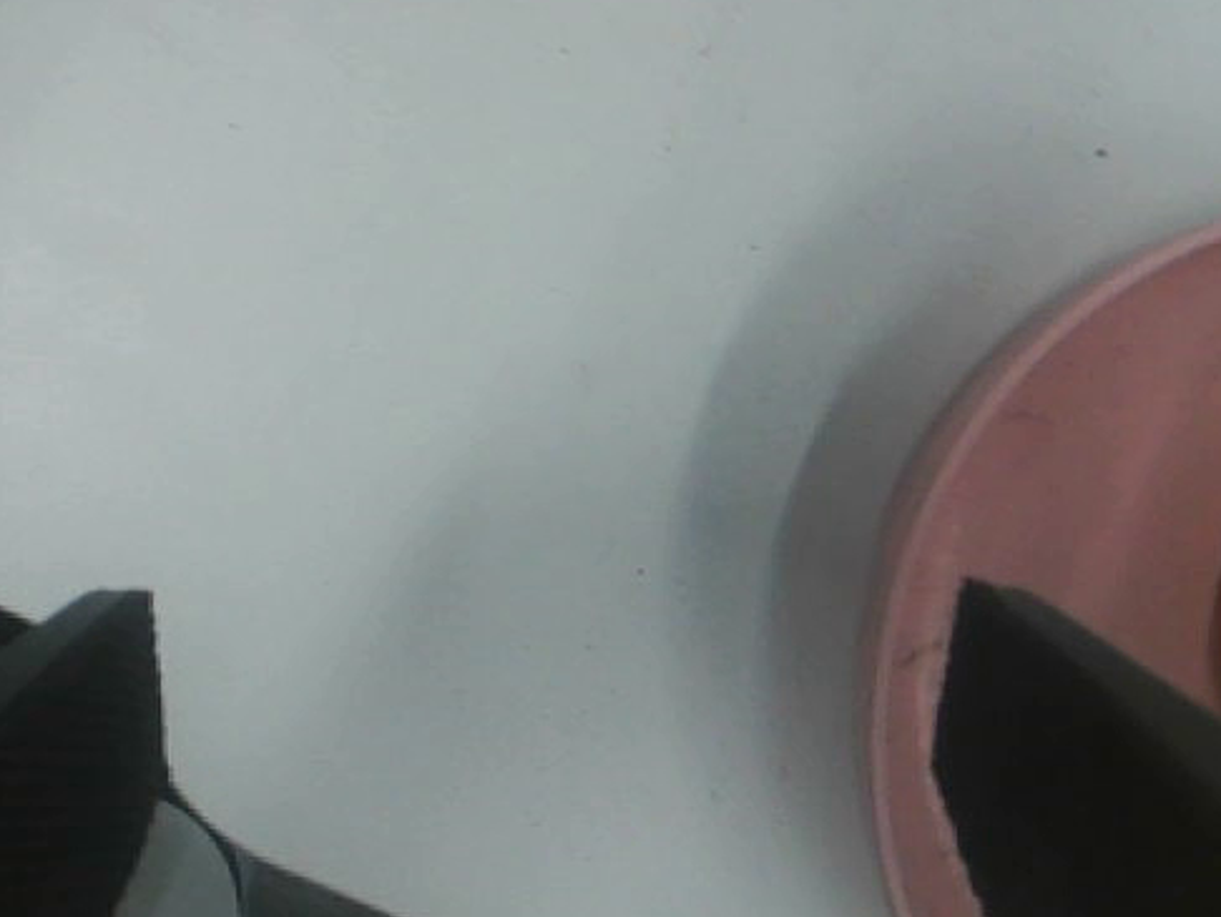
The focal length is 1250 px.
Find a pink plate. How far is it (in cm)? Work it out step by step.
Pixel: (1053, 531)
Endpoints: (899, 497), (1212, 634)
Size in pixels = √((1212 - 899)² + (634 - 497)²) = 342 px
Physical size ≈ 7.7 cm
Distance = focal length × physical size / size in pixels = 1250 × 7.7 / 342 = 28.1 cm
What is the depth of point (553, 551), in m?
0.260
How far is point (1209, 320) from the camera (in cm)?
27.5
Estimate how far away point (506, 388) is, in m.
0.258
